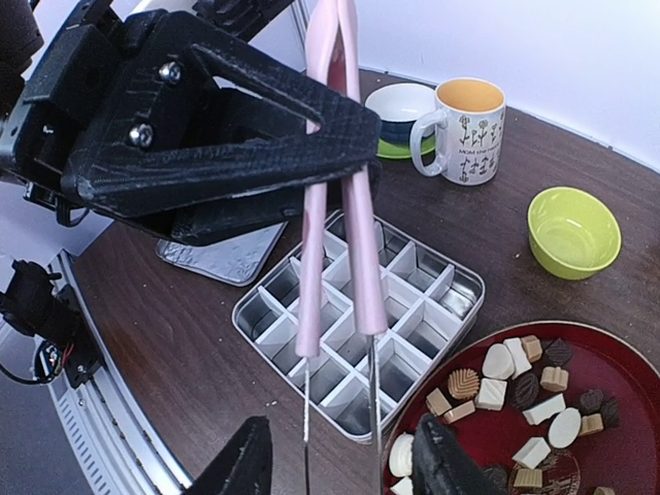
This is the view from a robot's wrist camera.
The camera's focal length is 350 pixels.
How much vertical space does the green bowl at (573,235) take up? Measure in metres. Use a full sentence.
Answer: As it sits, the green bowl at (573,235) is 0.051 m tall.
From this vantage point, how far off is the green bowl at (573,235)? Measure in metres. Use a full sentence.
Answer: From the viewpoint of this photo, the green bowl at (573,235) is 0.348 m away.
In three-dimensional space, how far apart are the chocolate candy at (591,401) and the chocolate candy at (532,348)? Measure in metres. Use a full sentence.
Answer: From the chocolate candy at (591,401) to the chocolate candy at (532,348) it is 0.081 m.
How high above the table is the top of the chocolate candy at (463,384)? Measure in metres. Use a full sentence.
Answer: The top of the chocolate candy at (463,384) is 0.021 m above the table.
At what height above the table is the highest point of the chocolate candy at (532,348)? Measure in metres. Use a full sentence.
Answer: The top of the chocolate candy at (532,348) is 0.026 m above the table.
